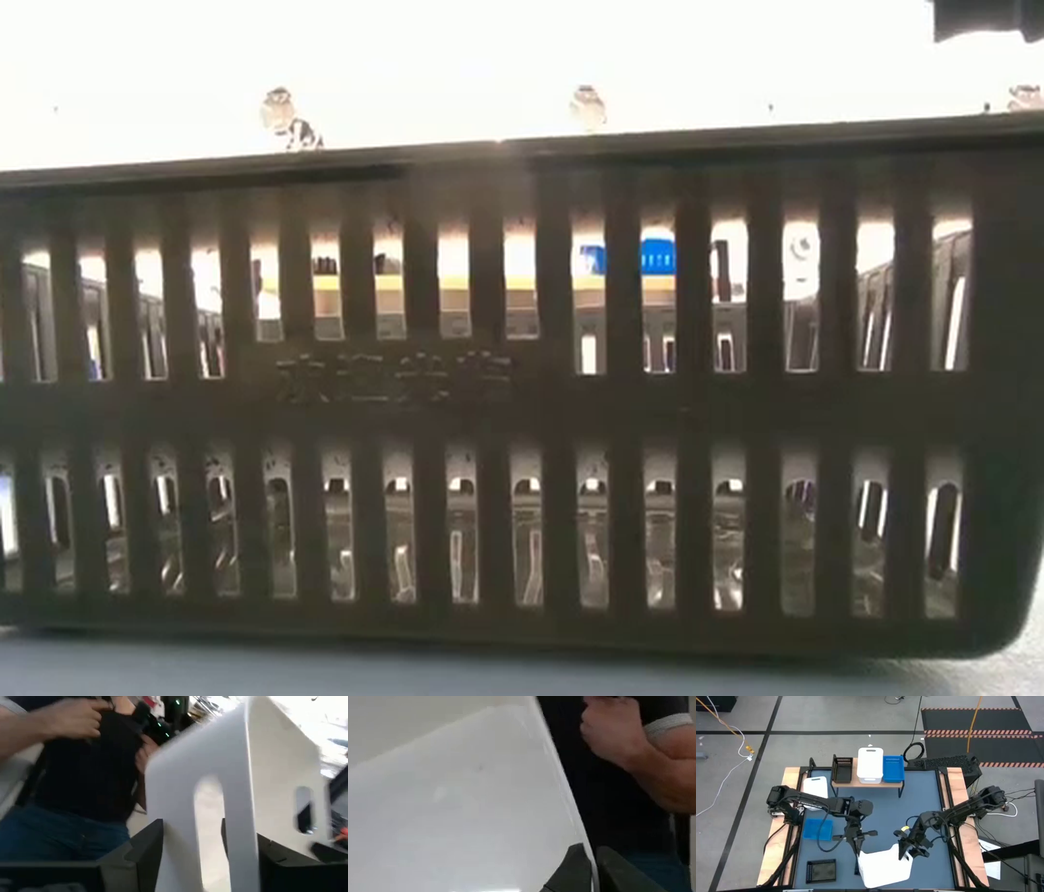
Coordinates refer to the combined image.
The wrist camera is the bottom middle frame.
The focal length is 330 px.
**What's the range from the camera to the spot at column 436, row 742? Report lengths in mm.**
Roughly 210 mm from the viewpoint.

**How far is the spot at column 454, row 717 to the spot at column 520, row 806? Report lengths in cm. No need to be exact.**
I'd say 8 cm.

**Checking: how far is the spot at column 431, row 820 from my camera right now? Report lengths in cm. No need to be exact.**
The spot at column 431, row 820 sits about 19 cm away.

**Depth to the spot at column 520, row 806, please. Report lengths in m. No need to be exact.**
0.17 m or so.

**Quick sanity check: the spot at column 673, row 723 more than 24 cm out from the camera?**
Yes.

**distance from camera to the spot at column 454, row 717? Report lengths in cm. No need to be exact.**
Roughly 21 cm from the viewpoint.

